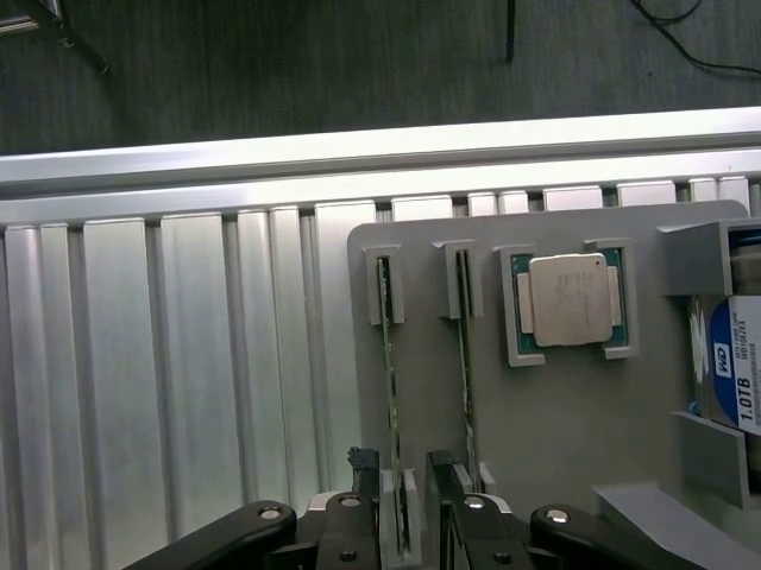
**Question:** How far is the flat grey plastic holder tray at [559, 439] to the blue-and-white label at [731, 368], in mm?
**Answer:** ~83 mm

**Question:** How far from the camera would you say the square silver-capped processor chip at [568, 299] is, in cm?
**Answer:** ~22.2 cm

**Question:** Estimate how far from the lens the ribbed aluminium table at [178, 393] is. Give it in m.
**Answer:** ~0.237 m

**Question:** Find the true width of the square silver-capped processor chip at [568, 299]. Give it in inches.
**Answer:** ~1.5 in

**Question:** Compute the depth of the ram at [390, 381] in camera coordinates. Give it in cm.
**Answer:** ~21.8 cm

